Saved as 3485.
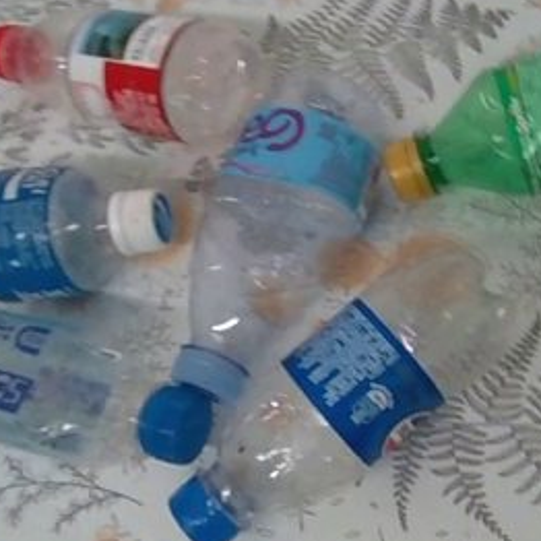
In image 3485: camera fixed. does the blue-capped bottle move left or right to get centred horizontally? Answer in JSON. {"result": "left"}
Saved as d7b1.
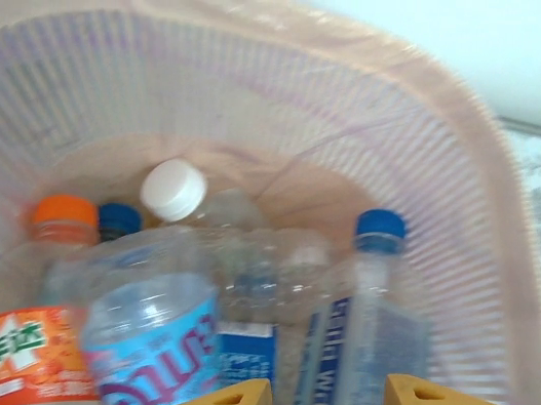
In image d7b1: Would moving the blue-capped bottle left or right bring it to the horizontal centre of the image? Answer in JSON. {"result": "left"}
